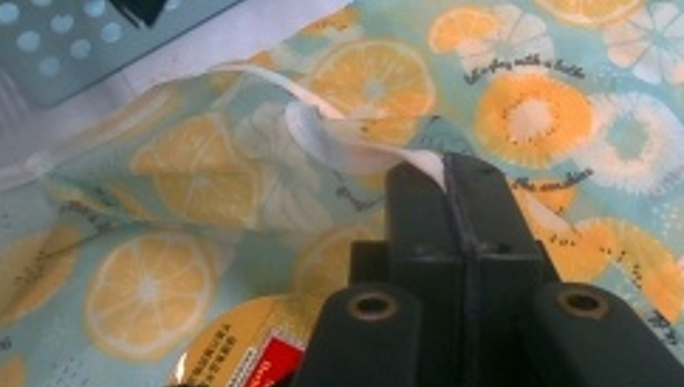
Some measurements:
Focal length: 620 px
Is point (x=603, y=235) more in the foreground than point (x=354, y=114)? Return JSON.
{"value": true}
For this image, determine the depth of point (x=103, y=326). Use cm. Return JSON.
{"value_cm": 22.5}
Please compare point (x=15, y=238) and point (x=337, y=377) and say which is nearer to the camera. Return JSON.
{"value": "point (x=337, y=377)"}
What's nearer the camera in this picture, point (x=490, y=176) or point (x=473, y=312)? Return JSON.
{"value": "point (x=473, y=312)"}
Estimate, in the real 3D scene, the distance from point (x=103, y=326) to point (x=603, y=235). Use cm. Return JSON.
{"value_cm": 18.0}
